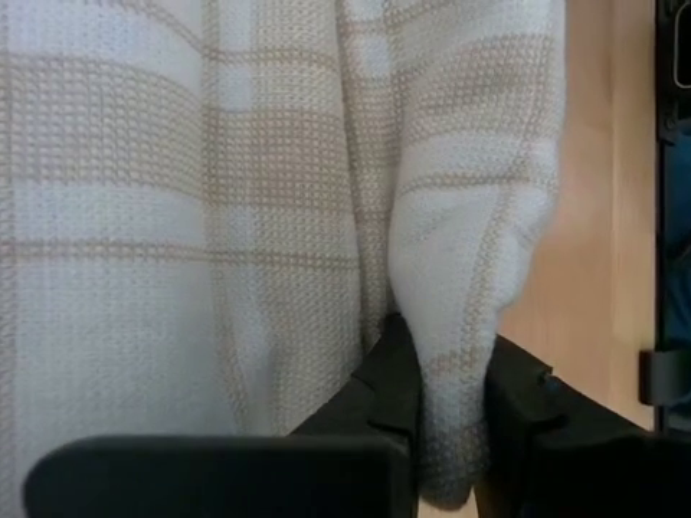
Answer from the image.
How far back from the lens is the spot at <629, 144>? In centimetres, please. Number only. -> 20.5
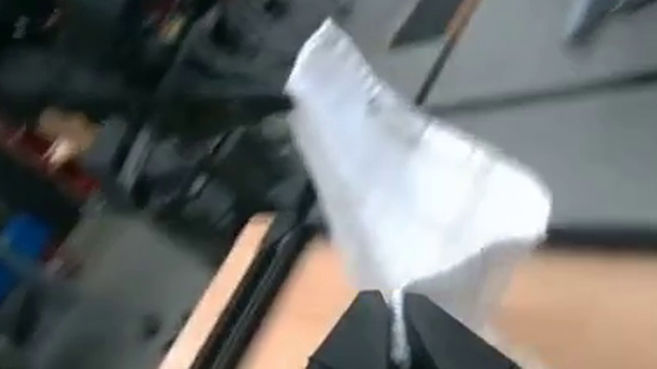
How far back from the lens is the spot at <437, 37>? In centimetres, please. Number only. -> 277.9
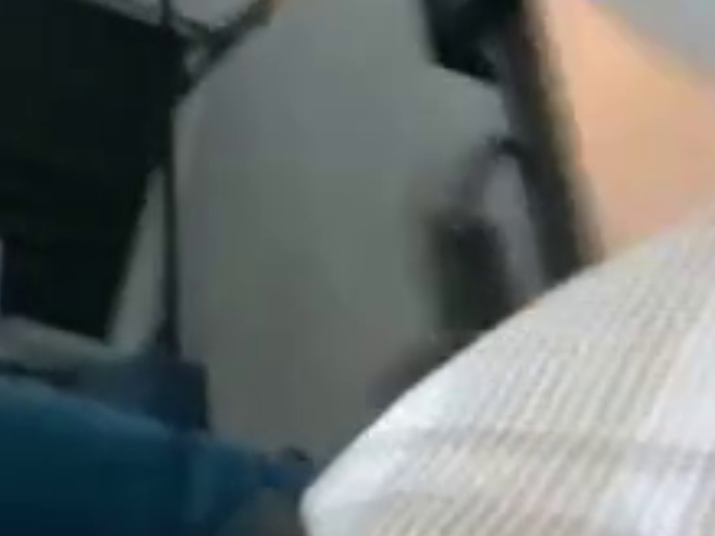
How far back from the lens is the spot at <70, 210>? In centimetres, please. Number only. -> 223.5
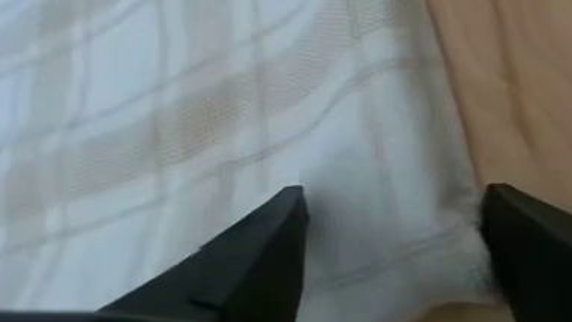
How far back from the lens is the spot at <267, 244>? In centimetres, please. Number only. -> 7.8
